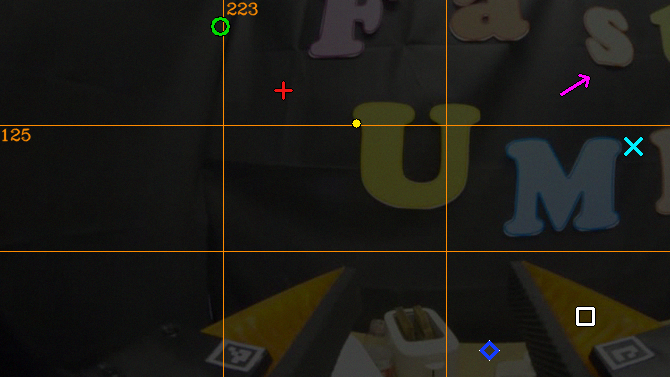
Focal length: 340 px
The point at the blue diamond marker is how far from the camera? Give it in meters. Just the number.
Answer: 0.85
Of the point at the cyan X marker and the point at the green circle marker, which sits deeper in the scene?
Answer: point at the green circle marker
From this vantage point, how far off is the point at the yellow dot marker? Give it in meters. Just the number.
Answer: 1.01
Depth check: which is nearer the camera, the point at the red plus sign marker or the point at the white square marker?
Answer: point at the white square marker
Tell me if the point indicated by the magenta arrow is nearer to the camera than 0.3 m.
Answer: nope
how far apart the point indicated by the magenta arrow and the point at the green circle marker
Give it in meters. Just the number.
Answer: 1.35
